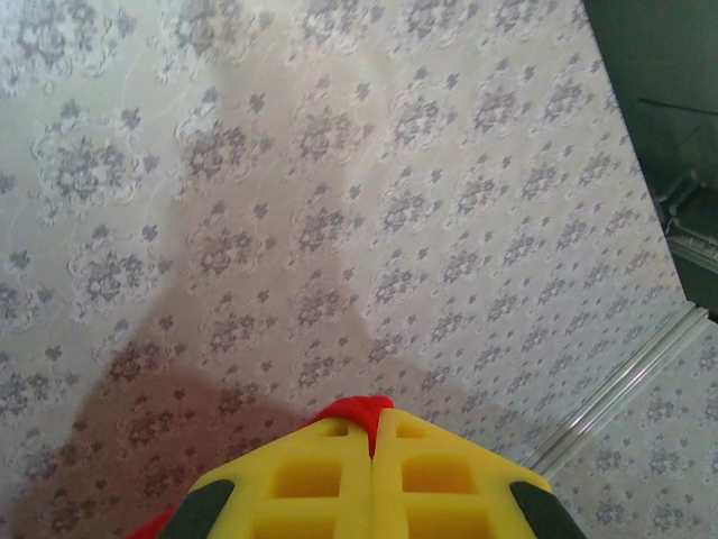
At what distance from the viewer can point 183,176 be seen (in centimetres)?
33.1

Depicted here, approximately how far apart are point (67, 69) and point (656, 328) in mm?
949

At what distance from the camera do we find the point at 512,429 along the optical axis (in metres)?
0.77

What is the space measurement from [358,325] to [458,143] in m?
0.22

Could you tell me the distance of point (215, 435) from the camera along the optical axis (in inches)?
18.74

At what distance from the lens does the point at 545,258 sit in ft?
1.88

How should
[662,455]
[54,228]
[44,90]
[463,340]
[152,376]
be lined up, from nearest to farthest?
[44,90]
[54,228]
[152,376]
[463,340]
[662,455]

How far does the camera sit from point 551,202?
523 mm

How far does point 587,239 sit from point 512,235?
0.14 metres

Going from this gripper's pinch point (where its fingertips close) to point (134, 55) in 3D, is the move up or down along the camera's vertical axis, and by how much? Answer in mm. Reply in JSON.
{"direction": "up", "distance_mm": 173}

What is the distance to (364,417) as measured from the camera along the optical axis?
84mm

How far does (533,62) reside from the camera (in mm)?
414

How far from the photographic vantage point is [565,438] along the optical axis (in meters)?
0.85

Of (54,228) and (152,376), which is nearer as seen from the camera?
(54,228)

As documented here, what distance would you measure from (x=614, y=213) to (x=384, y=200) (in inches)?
14.13

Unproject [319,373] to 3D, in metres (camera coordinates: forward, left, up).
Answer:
(0.498, 0.051, -0.116)

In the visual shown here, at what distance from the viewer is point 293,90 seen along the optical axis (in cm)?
33.4

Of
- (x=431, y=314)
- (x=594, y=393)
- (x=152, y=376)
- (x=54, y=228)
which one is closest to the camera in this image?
(x=54, y=228)

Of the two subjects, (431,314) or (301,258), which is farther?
(431,314)

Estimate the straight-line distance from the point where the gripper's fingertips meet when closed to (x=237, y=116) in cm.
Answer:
29.3

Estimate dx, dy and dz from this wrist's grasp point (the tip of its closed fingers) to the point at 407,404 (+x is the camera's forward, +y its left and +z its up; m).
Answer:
(0.508, -0.058, -0.149)

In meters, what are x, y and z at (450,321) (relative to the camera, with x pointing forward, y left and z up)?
(0.553, -0.108, -0.065)

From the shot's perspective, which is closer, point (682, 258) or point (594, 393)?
point (594, 393)

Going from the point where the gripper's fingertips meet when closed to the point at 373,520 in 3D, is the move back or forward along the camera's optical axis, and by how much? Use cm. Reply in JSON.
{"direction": "back", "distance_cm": 3.7}

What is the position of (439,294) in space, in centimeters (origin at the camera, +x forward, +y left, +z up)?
(51.8, -8.8, -2.9)

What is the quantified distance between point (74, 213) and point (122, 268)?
0.179 ft

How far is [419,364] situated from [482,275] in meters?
0.14
